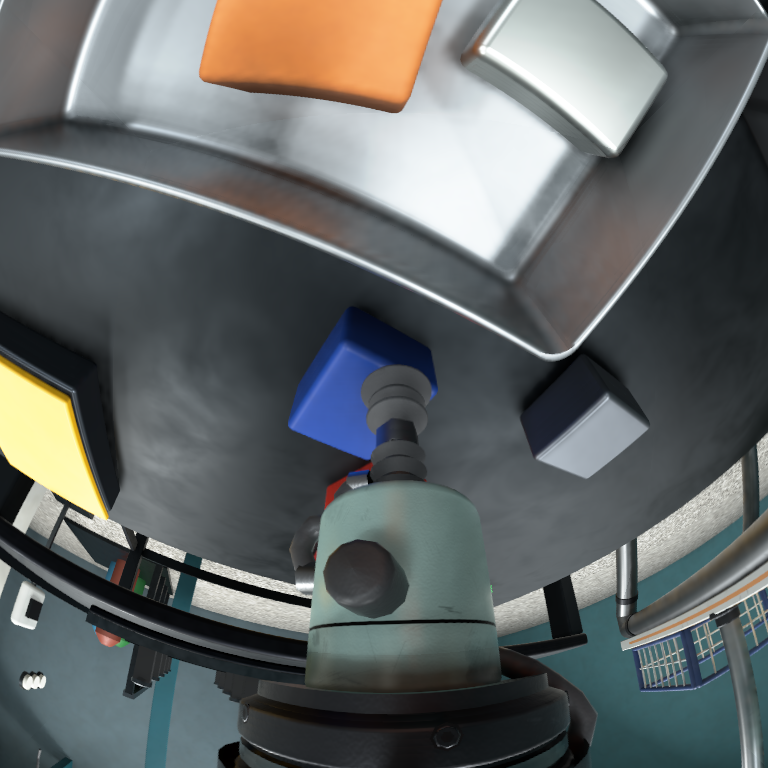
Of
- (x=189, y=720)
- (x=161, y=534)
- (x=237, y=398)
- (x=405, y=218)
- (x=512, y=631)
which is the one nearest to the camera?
(x=405, y=218)

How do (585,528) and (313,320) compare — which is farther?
(585,528)

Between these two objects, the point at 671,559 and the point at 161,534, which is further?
the point at 671,559

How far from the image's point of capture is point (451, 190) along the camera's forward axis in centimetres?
9.8

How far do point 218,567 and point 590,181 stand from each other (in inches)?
143.18

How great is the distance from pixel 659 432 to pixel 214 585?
445.9 centimetres

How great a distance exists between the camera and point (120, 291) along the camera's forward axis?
0.120 meters

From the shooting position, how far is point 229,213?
6.0cm

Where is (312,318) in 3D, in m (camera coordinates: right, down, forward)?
(-0.028, -0.026, 0.133)

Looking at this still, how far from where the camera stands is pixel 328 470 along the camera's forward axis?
7.82 inches

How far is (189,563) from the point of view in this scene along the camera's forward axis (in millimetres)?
2457

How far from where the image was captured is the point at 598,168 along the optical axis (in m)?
0.085

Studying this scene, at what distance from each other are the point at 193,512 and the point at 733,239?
1.333 ft

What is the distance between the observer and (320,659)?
0.154 ft

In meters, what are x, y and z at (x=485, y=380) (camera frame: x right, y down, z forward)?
(0.046, -0.002, 0.154)

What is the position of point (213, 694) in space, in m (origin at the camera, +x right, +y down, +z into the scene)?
(-2.808, 5.114, 3.543)

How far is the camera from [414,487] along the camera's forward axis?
0.226 ft

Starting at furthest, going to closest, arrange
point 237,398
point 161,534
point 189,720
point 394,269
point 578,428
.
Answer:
point 189,720, point 161,534, point 237,398, point 578,428, point 394,269

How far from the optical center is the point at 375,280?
123 millimetres

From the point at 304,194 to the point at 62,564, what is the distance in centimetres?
86.6

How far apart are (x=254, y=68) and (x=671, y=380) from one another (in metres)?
0.231

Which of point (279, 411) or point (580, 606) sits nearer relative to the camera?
point (279, 411)

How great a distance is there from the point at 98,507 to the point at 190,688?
21.449 ft
